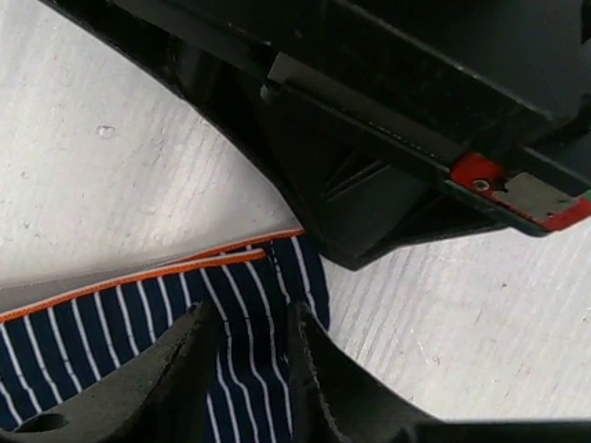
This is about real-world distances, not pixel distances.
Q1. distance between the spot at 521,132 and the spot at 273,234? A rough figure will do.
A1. Approx. 103 millimetres.

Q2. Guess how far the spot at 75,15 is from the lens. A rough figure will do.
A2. Approx. 86 millimetres.

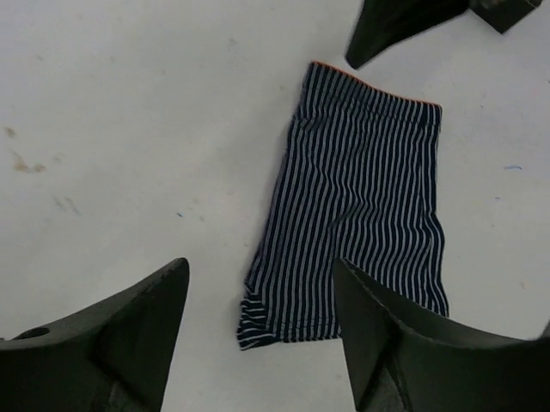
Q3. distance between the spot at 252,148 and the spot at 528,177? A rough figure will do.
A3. Approx. 322 millimetres.

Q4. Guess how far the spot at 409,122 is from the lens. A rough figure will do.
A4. Approx. 353 millimetres.

